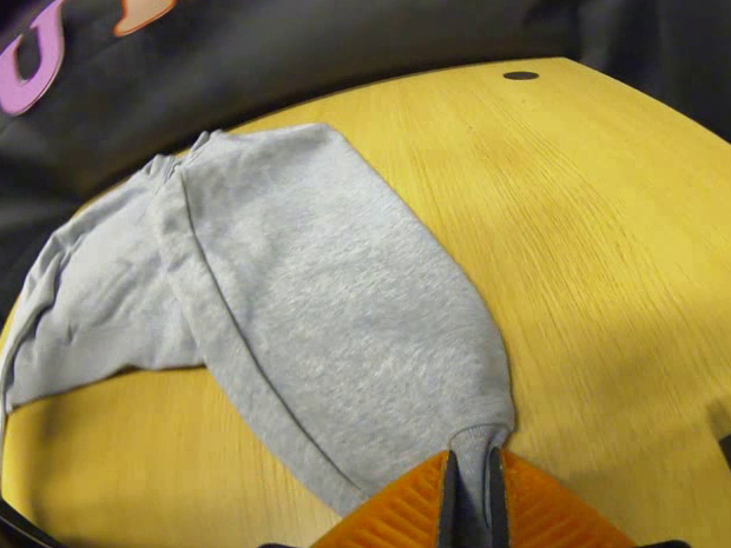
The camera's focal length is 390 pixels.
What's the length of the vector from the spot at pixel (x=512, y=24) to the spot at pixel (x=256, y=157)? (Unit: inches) Somewhere around 22.0 in.
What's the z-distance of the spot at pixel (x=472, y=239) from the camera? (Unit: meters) Estimated at 0.227 m.
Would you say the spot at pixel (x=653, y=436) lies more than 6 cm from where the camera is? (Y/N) Y
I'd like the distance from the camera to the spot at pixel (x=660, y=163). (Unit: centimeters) About 23.5 cm from the camera.
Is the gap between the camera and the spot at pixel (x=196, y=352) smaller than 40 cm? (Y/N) Y
